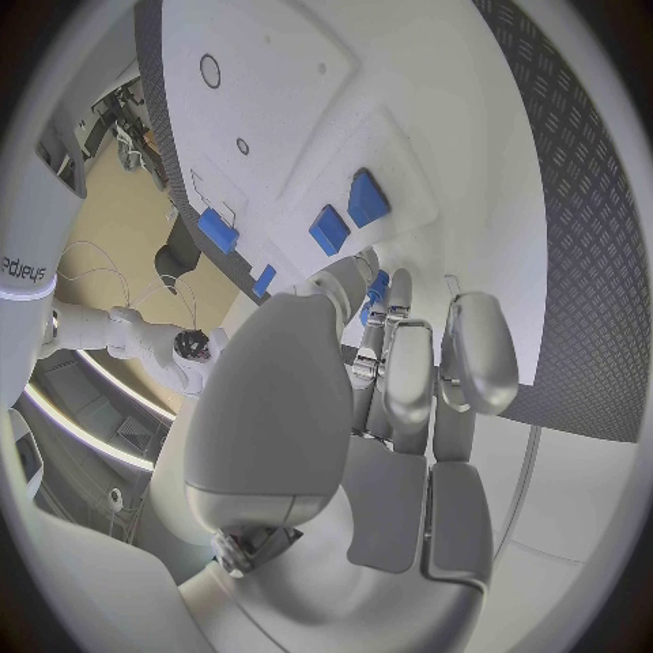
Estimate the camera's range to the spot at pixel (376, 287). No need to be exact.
130 mm

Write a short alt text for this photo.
A fisheye view of a grey robot hand reaching over a white table with blue blocks on it.

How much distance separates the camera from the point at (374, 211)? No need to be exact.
86 mm

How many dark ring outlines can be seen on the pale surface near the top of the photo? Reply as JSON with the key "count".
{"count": 2}

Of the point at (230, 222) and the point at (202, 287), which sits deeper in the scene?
the point at (202, 287)

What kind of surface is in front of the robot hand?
A white tabletop with a dark patterned border

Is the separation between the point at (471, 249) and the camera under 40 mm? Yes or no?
no

